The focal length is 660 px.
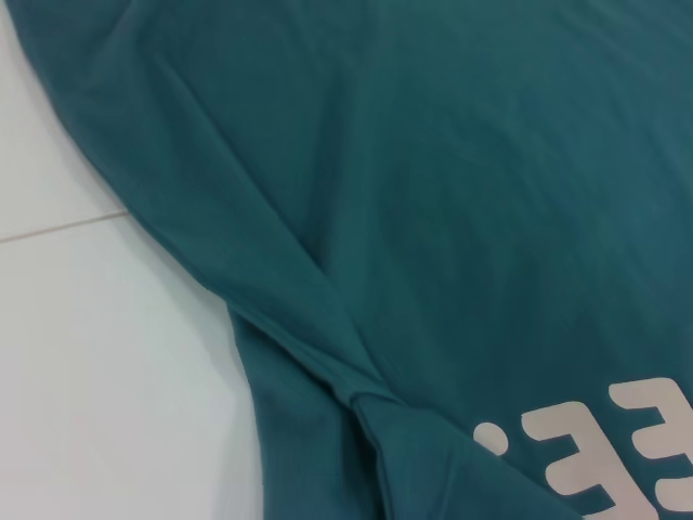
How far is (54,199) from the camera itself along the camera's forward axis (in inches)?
11.88

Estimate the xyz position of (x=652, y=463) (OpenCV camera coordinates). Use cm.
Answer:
(11.7, 7.4, 24.9)

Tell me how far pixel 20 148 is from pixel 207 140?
0.088 metres

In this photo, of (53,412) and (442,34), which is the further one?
(442,34)

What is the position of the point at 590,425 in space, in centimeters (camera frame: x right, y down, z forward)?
(9.7, 6.2, 25.6)

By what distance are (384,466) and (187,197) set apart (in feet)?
0.501

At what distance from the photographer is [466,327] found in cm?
27.9

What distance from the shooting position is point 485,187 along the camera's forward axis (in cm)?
33.3

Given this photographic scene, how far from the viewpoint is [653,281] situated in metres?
0.305

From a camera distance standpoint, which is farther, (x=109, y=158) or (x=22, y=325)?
(x=109, y=158)

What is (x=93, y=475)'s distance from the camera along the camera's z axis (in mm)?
229

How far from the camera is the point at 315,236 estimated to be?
0.302 metres

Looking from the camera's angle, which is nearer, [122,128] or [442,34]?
[122,128]

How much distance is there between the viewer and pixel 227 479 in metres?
0.233

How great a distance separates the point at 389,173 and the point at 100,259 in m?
0.143

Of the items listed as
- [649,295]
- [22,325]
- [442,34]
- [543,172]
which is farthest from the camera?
[442,34]

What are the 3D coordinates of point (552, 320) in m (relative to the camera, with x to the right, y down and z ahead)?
(0.092, 0.024, 0.286)

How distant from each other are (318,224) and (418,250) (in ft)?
0.156

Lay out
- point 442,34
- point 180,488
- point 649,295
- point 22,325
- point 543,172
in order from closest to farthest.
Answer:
point 180,488
point 22,325
point 649,295
point 543,172
point 442,34

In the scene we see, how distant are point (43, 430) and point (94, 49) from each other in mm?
221

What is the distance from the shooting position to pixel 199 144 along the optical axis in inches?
13.02

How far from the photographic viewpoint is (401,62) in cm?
39.2

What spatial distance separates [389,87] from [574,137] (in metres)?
0.106
